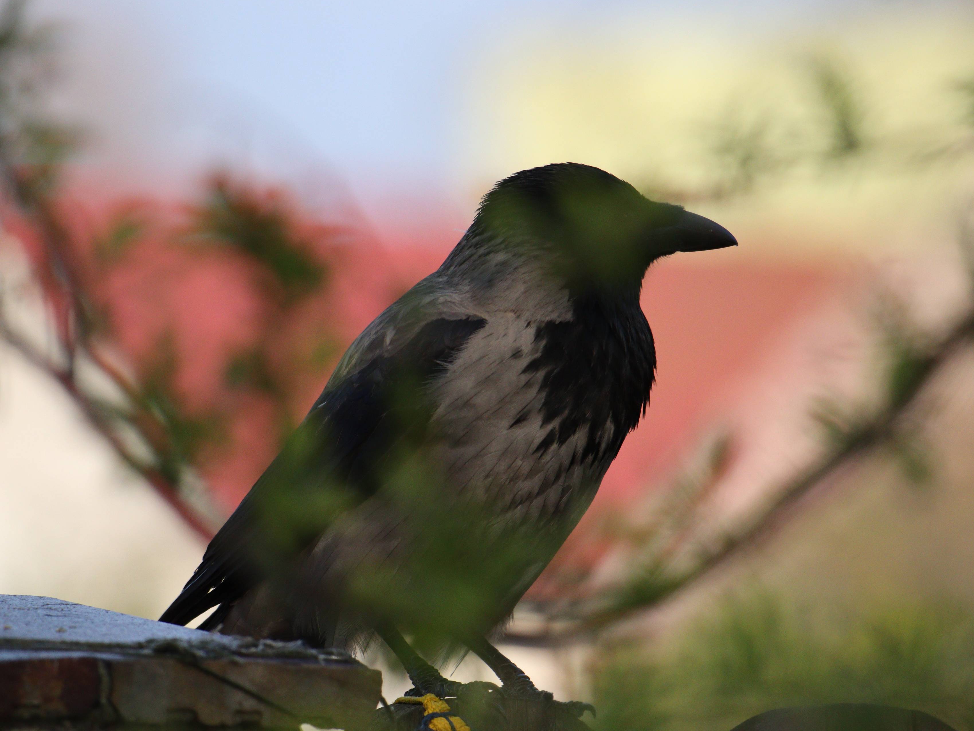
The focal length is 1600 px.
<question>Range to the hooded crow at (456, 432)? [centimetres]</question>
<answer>62.0 cm</answer>
